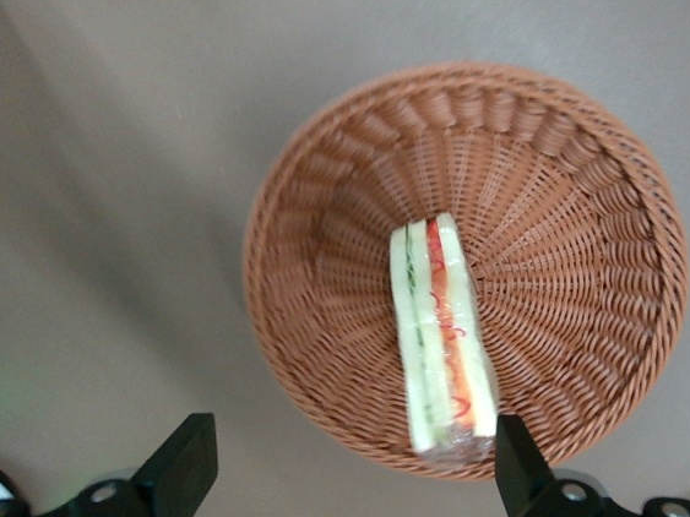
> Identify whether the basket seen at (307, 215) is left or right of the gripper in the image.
Left.
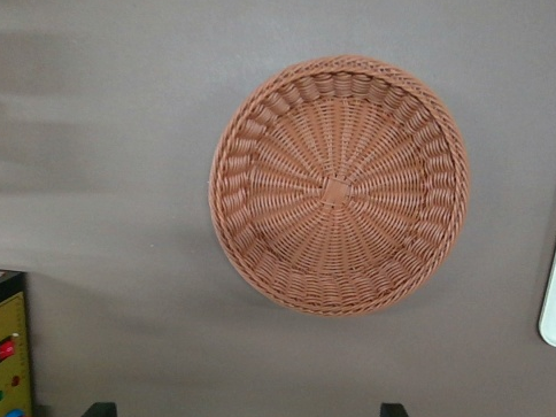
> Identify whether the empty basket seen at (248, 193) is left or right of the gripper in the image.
Left.
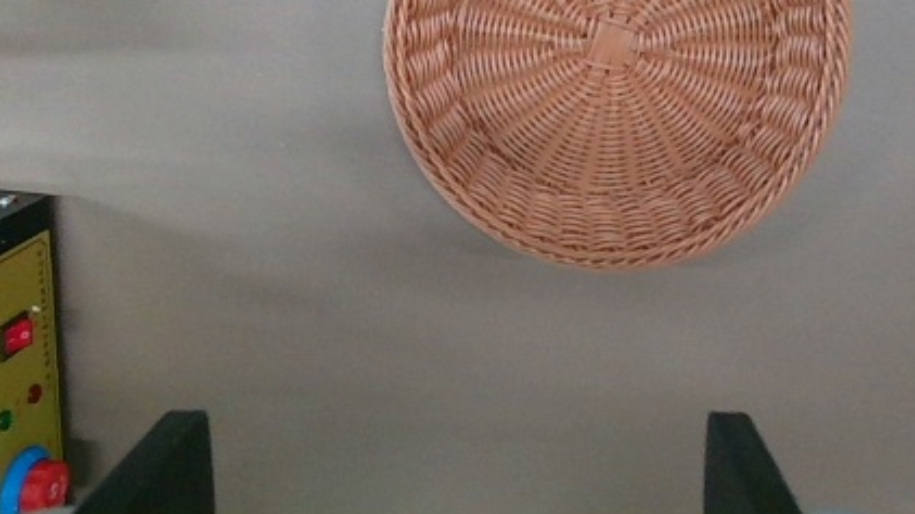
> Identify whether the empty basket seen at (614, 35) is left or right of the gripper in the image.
Right.
